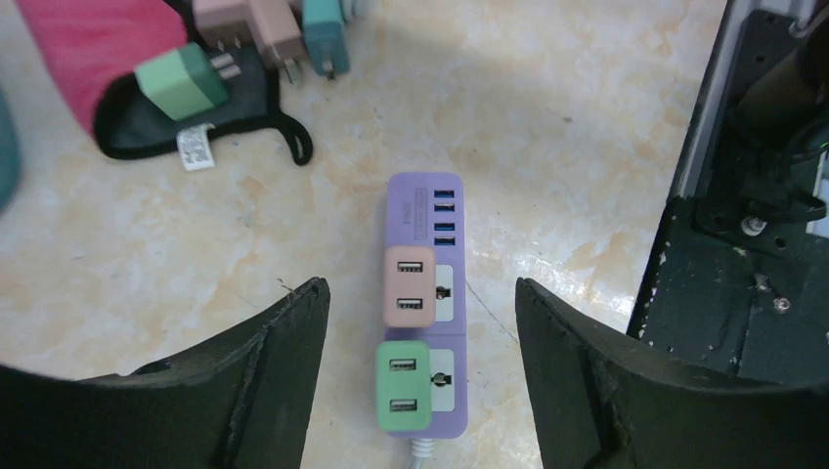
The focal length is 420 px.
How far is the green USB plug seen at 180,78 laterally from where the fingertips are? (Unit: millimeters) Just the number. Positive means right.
-163
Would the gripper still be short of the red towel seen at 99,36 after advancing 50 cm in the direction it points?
no
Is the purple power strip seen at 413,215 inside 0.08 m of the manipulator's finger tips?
no
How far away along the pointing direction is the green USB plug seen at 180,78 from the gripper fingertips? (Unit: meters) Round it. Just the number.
0.18
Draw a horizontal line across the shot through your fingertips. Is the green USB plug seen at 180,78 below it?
no
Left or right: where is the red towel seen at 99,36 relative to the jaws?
left
